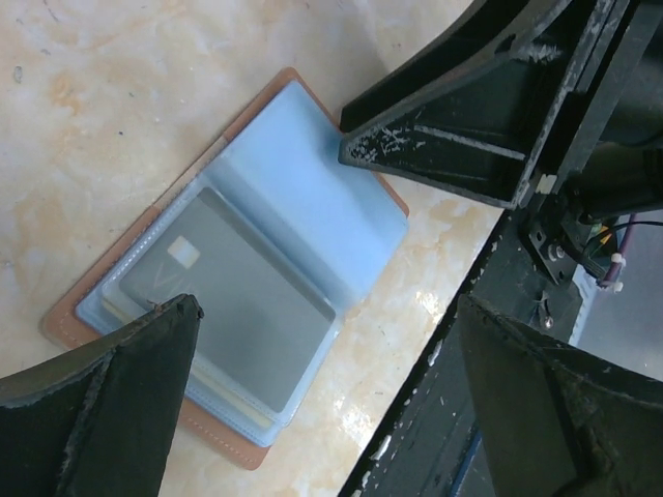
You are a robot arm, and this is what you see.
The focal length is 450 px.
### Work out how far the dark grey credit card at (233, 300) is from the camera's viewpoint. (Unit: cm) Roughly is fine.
18 centimeters

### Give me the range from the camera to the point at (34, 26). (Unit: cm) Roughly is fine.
16 centimeters

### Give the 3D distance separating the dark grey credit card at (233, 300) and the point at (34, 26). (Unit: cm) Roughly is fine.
12 centimeters

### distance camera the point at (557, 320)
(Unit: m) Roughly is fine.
0.34 meters

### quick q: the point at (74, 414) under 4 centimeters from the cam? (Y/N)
N

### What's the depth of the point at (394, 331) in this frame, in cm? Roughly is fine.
25 centimeters

